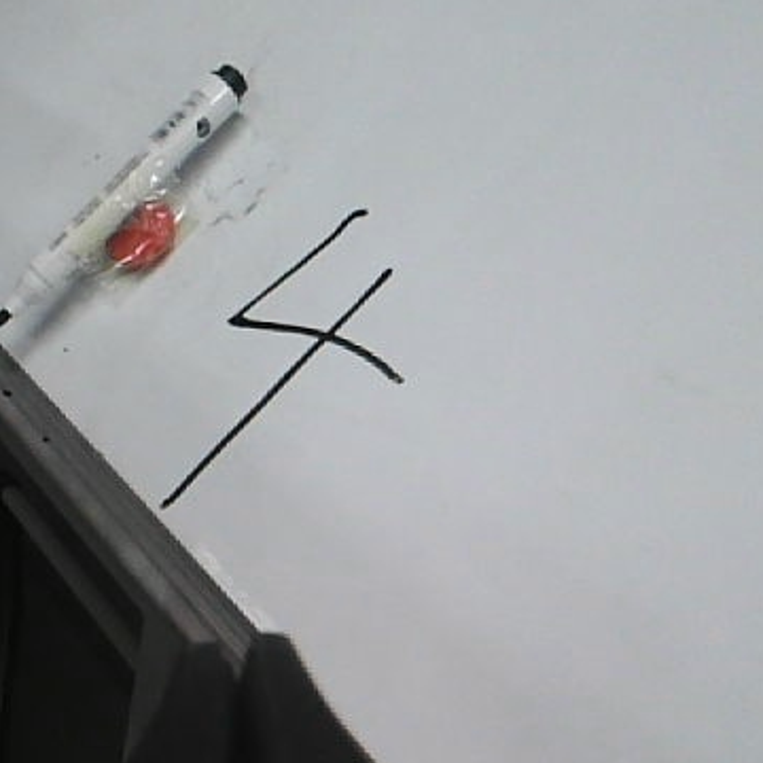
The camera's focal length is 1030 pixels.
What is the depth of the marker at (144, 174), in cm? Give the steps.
Real span ≈ 13.1 cm
Edges: (9, 319), (240, 73)
Apparent span = √((240 - 9)² + (319 - 73)²) = 337 px
Depth = focal length · real span / apparent span = 1030 · 13.1 / 337 = 40.0 cm
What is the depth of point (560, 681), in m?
0.260
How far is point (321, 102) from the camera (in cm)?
38.5
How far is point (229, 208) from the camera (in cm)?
38.4
